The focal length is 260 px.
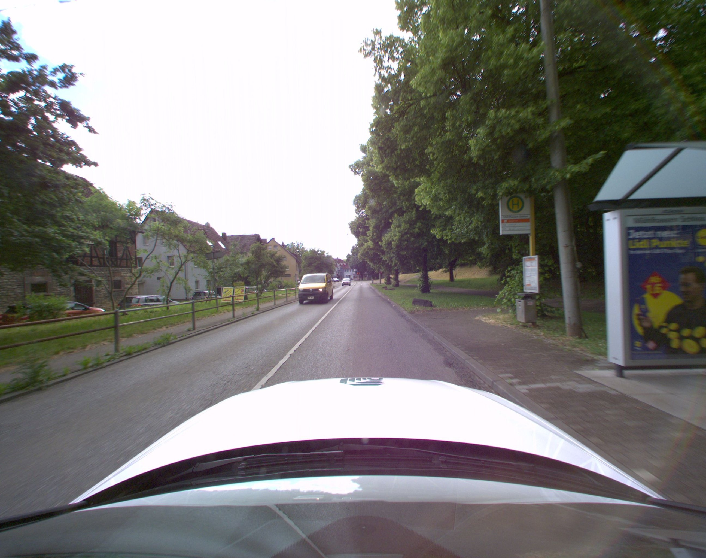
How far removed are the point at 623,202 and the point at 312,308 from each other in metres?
12.5

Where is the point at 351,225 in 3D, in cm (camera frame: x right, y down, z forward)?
(-84, -649, 3339)

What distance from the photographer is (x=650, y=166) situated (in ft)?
9.98

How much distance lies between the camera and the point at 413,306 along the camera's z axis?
39.3ft

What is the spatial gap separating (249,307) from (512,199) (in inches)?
525

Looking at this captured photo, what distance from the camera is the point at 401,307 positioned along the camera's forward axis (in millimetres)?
12679

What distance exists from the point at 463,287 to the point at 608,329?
23969 mm

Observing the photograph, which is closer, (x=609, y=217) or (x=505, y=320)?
(x=609, y=217)

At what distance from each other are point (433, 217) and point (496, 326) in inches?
411

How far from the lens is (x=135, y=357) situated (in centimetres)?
556

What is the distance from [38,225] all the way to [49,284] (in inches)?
547

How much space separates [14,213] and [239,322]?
247 inches

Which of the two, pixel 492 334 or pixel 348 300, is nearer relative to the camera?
pixel 492 334

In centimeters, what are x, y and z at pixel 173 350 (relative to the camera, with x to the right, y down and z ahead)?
(-423, 165, 604)

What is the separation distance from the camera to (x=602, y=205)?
3.46 metres

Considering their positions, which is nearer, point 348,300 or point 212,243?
point 212,243

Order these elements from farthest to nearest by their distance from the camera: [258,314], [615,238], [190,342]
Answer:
[258,314] → [190,342] → [615,238]

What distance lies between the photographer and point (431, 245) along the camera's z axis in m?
16.4

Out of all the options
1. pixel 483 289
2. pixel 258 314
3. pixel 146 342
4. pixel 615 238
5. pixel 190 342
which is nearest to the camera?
pixel 615 238

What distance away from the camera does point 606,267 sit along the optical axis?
3594 mm

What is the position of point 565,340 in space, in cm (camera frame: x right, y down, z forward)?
(415, 124, 529)

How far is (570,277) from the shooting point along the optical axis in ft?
17.7

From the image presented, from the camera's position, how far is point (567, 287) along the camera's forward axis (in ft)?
17.7
